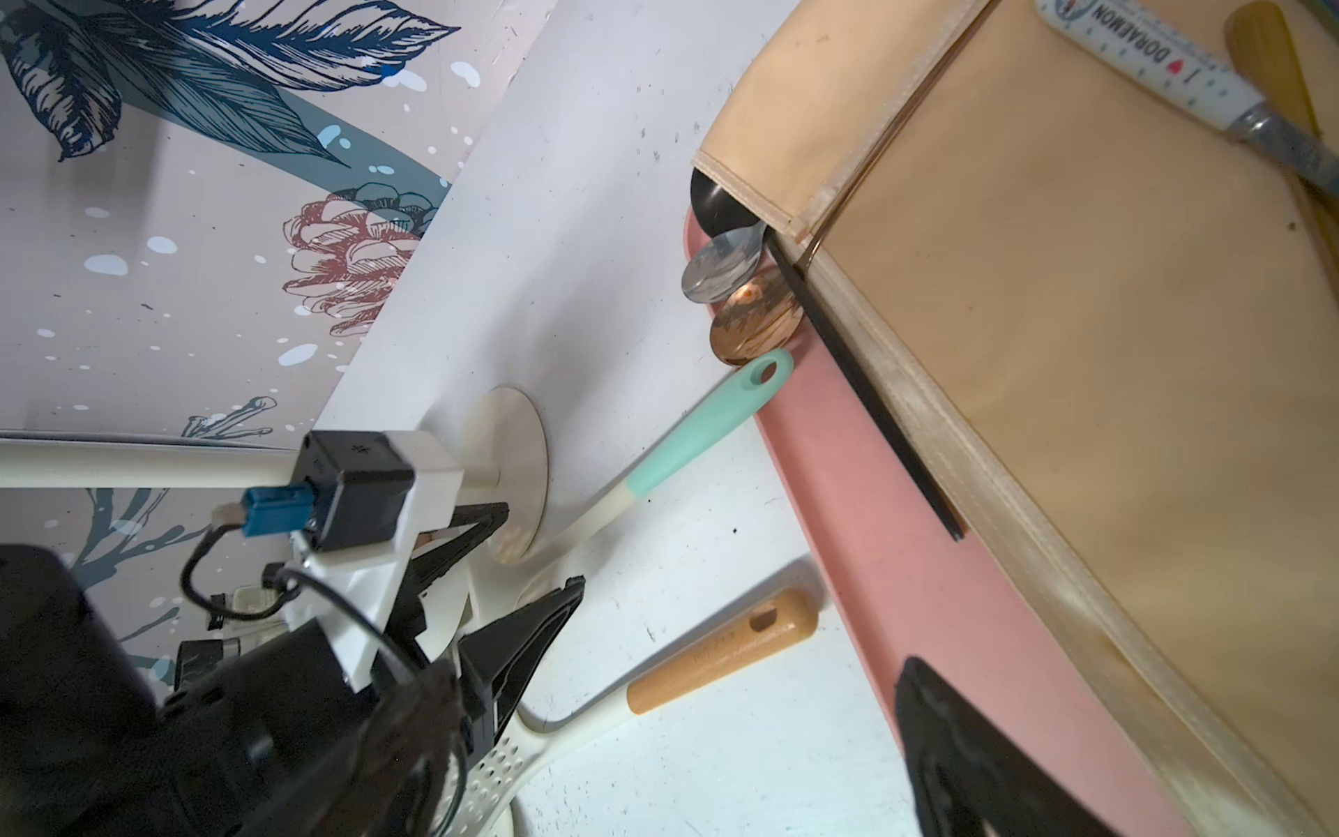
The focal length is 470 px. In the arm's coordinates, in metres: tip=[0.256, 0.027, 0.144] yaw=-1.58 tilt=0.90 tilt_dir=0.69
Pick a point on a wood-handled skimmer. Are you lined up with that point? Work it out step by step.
Wood-handled skimmer: at (725, 653)
Where the gripper would land if it went straight down: (876, 593)
Gap right in the picture ≈ -0.067 m
Gap up in the picture ≈ -0.031 m
Picture right, in the arm's axes = (cos(yaw), sin(yaw)) = (cos(-1.58), sin(-1.58)) = (-0.009, -1.000)
Picture up, in the arm's axes = (-sin(yaw), cos(yaw)) = (1.000, -0.009)
Move = gap right * picture right + gap up * picture up = -0.067 * (-0.009, -1.000) + (-0.031) * (1.000, -0.009) = (-0.030, 0.067) m
Target = tip + move = (0.256, 0.027) + (-0.030, 0.067) = (0.226, 0.094) m
Distance to move = sqrt((-0.030)^2 + 0.067^2) = 0.073 m
Lined up (within 0.02 m)? 0.073 >= 0.02, so no
